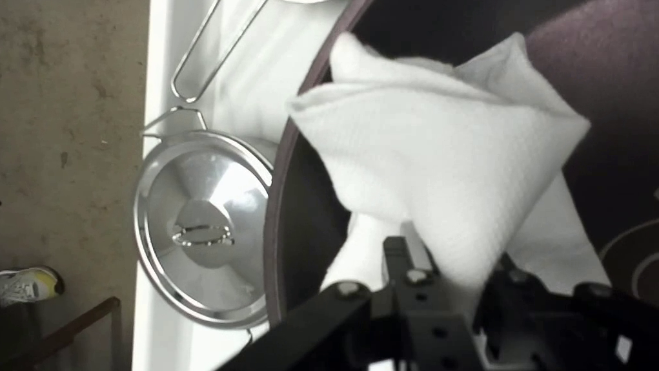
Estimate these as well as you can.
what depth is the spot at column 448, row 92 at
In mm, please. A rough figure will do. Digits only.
150
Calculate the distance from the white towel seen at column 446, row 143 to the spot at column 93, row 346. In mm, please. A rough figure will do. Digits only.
1876
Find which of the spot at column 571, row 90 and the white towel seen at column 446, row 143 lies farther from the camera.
spot at column 571, row 90
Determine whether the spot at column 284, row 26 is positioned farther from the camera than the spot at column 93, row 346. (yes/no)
no
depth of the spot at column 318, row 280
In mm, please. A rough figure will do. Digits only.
220
